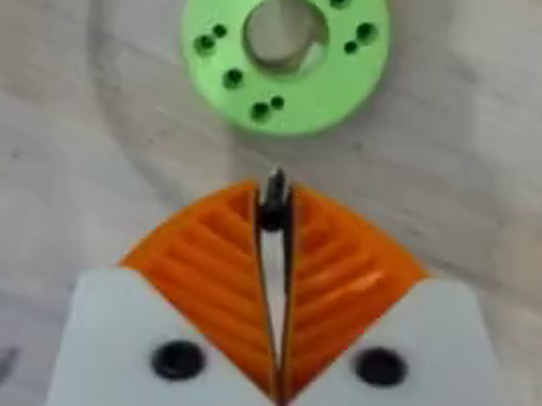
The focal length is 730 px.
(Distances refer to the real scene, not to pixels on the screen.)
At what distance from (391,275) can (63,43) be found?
223 millimetres

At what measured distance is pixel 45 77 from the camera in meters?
0.34

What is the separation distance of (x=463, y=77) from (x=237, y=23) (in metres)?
0.11

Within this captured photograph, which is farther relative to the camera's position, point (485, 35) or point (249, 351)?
point (485, 35)

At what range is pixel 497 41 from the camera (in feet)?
1.08

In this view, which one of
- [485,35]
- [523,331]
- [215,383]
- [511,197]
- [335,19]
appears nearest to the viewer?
[215,383]

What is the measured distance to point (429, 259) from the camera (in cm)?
37.5

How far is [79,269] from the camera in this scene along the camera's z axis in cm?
37.7

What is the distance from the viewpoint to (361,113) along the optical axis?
343mm

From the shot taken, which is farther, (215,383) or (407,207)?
(407,207)

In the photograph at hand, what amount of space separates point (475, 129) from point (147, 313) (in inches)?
9.39

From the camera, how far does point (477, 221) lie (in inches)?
14.42

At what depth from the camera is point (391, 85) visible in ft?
1.11

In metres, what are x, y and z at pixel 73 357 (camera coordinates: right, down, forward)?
(-0.037, 0.029, 0.137)

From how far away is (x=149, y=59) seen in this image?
13.10 inches

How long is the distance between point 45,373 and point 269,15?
229 millimetres

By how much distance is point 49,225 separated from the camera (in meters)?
0.37

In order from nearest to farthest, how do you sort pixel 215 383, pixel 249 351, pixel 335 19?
pixel 215 383 < pixel 249 351 < pixel 335 19

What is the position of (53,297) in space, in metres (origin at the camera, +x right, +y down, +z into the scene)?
(-0.114, 0.049, 0.383)

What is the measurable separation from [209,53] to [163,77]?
31 millimetres

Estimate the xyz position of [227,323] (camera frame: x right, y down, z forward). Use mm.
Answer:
(-10, 26, 163)

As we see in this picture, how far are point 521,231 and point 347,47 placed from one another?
0.13 m

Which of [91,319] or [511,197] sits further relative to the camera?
[511,197]
